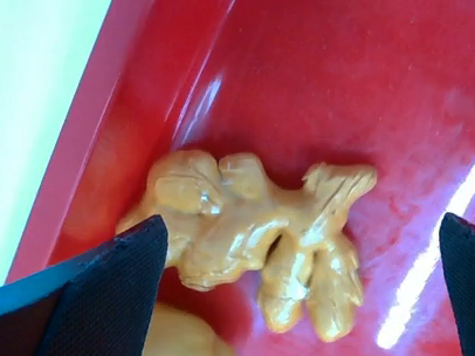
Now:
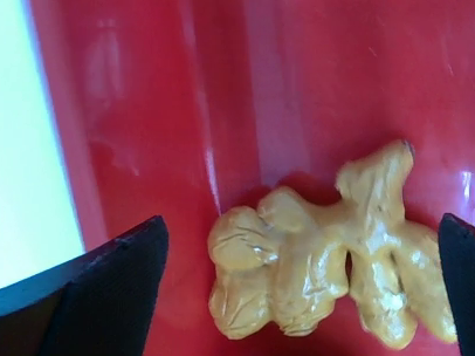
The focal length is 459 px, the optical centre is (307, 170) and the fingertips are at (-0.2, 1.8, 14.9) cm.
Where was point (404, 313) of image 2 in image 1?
[299, 305]
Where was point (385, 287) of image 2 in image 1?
[297, 277]
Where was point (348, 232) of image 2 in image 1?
[297, 219]
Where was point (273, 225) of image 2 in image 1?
[230, 183]
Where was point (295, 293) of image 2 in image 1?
[219, 251]
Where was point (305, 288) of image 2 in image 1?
[232, 251]
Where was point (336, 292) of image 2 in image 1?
[253, 265]
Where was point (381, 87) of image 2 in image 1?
[380, 116]
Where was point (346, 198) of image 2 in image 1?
[308, 190]
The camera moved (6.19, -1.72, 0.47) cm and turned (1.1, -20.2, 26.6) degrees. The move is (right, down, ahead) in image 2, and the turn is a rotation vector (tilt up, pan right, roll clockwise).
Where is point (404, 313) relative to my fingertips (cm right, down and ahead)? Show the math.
Match in image 1: (299, 305)
Lens distortion: small
Corrected for the turn = (299, 305) rotated by (-1.1, 20.2, -26.6) degrees = (533, 275)
Parallax in x = 533 - 404 = 129 px
Pixels from centre = 533 - 307 = 226 px
Depth = (focal length * move right - pixels from centre * move ahead) / parallax = (459 * 6.19 - 226 * 0.47) / 129 = (2841.21 - 106.22) / 129 = 2734.99 / 129 = 21.2 cm
Right of the camera = (x - centre x) * depth / focal length = (404 - 307) * 21.2 / 459 = 4.5 cm
Down from the camera = (y - centre y) * depth / focal length = (313 - 170) * 21.2 / 459 = 6.6 cm
From the fingertips = (right, down, depth) - fingertips = (4.5, 6.6, 21.2) - (-0.2, 1.8, 14.9) = (4.7, 4.8, 6.3) cm
Between the fingers? no
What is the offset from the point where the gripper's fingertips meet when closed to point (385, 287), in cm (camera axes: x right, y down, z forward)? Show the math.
Match in image 1: (297, 277)
Lens distortion: small
Corrected for the turn = (297, 277) rotated by (-1.1, 20.2, -26.6) degrees = (516, 248)
Parallax in x = 516 - 385 = 131 px
Pixels from centre = 516 - 307 = 209 px
Depth = (focal length * move right - pixels from centre * move ahead) / parallax = (459 * 6.19 - 209 * 0.47) / 131 = (2841.21 - 98.23) / 131 = 2742.98 / 131 = 20.9 cm
Right of the camera = (x - centre x) * depth / focal length = (385 - 307) * 20.9 / 459 = 3.6 cm
Down from the camera = (y - centre y) * depth / focal length = (287 - 170) * 20.9 / 459 = 5.3 cm
From the fingertips = (right, down, depth) - fingertips = (3.6, 5.3, 20.9) - (-0.2, 1.8, 14.9) = (3.8, 3.5, 6.0) cm
Between the fingers? no
